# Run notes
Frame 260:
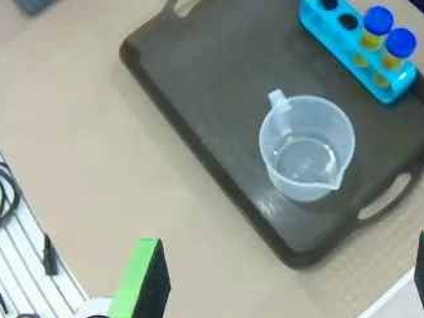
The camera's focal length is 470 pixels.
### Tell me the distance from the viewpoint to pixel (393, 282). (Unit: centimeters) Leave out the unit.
51.1

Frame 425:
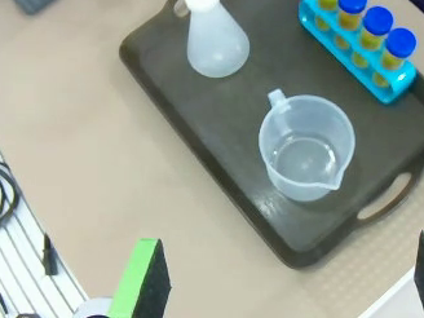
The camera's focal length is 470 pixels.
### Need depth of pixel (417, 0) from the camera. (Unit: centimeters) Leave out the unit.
67.1

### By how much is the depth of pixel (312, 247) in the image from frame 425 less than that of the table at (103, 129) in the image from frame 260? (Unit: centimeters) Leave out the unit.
9.3

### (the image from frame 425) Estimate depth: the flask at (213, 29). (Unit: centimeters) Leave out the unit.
53.1

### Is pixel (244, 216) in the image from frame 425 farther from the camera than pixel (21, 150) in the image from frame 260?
No

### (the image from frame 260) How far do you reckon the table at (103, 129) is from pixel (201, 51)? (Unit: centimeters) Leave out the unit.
17.1

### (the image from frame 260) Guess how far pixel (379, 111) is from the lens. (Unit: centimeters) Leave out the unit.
56.7

